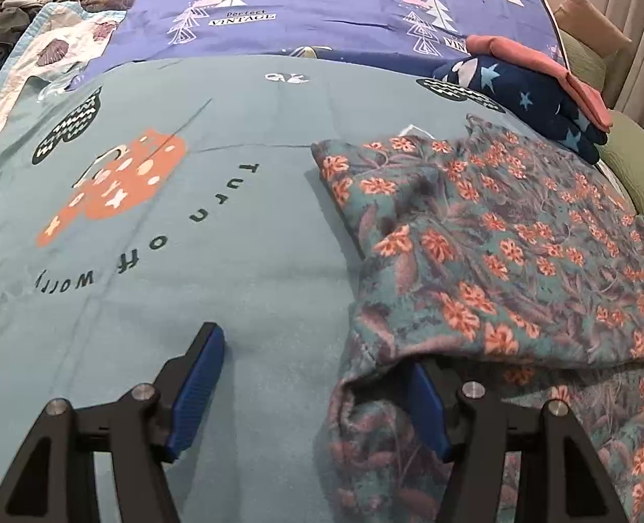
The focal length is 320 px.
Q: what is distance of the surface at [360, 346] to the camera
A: 10 cm, roughly.
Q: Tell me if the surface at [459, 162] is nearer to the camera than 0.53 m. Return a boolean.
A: true
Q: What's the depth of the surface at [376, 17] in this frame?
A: About 59 cm from the camera.
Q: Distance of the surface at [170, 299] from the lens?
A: It's about 13 cm away.
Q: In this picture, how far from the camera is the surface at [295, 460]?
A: The camera is 9 cm from the surface at [295, 460].
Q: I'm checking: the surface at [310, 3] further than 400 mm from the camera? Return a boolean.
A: true
